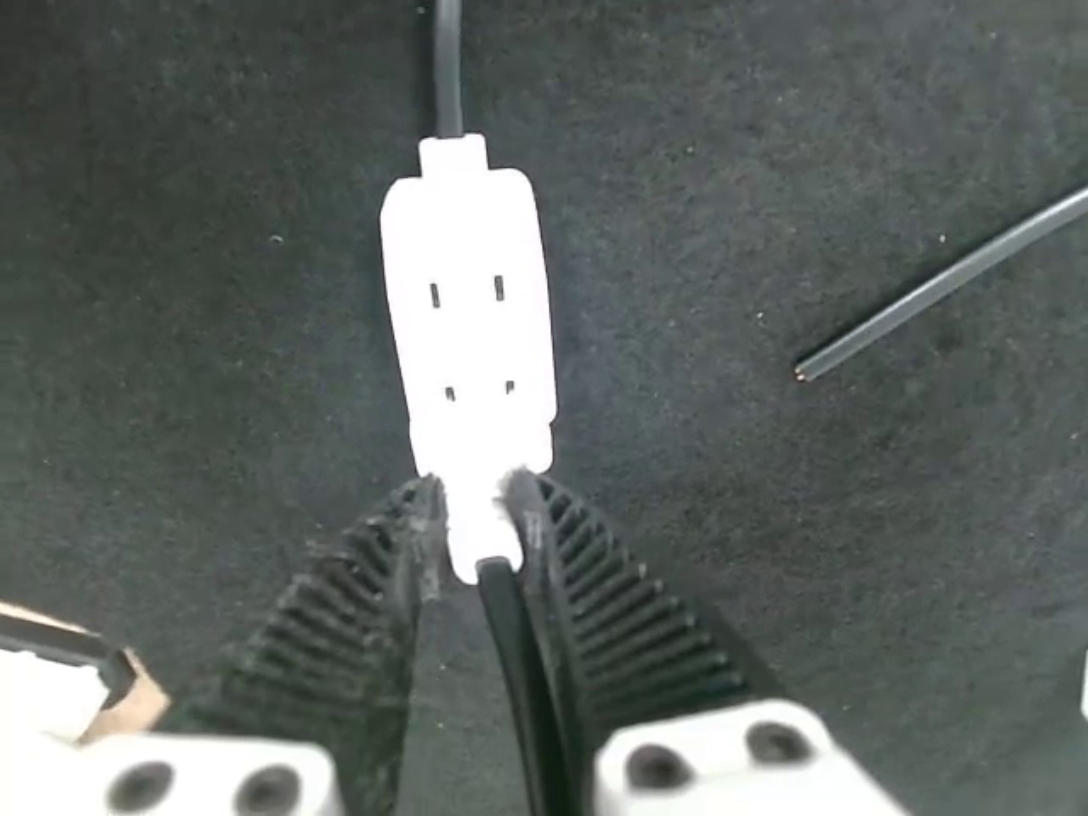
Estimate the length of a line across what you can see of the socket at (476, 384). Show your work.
Real span ≈ 7.7 cm
Edge pixels: (451, 139), (494, 557)
Span in the image = √((494 − 451)² + (557 − 139)²) = 420 px
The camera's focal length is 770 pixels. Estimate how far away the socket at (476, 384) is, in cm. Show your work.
Distance = focal length × real span / span in the image = 770 × 7.7 / 420 = 14.1 cm
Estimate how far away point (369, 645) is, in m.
0.093
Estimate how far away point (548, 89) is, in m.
0.143
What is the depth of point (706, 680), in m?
0.086
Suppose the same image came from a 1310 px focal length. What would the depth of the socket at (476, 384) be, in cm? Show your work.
Distance = focal length × real span / span in the image = 1310 × 7.7 / 420 = 24.0 cm
